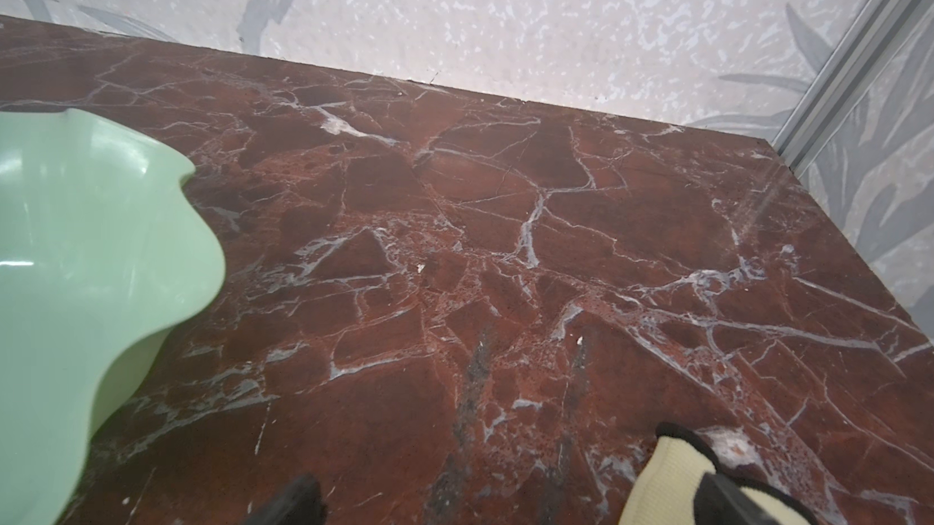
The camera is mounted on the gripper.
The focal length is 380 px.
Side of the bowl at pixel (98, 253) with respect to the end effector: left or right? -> left
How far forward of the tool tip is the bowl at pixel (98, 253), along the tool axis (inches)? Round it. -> 4
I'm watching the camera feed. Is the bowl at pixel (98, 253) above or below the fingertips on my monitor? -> above
